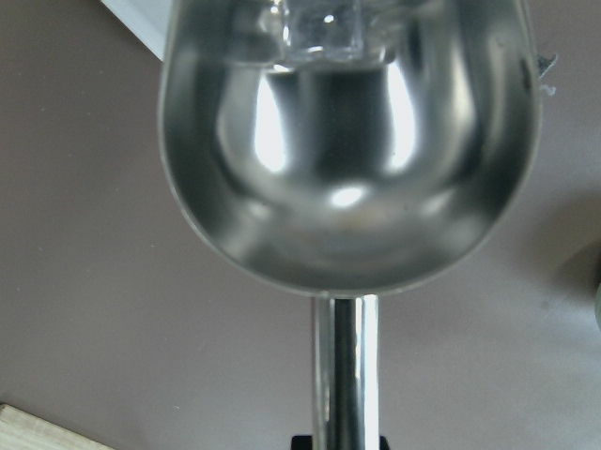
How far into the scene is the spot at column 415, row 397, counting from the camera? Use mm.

Somewhere near 475 mm.

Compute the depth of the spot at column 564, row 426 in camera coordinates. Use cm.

Its depth is about 54.1 cm.

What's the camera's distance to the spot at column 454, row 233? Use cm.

14.2 cm.

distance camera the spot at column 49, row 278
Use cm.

The depth is 34.5 cm.

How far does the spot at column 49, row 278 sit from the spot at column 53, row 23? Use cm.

19.3 cm

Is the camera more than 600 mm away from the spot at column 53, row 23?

No.

